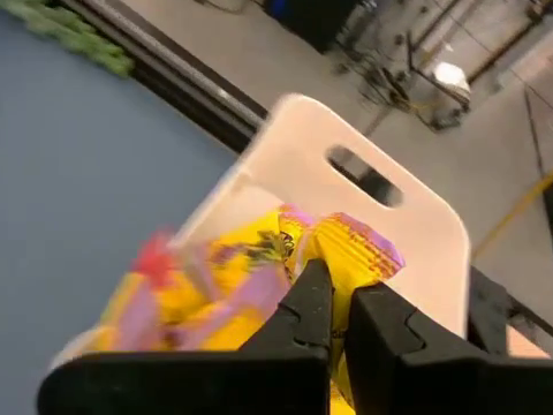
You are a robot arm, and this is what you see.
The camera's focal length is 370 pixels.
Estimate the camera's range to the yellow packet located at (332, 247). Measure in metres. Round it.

0.10

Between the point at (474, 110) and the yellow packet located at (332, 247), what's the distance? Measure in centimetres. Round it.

338

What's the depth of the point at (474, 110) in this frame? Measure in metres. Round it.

2.95

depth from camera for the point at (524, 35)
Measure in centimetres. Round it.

248

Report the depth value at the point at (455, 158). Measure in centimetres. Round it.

231

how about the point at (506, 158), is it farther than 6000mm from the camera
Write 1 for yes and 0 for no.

0

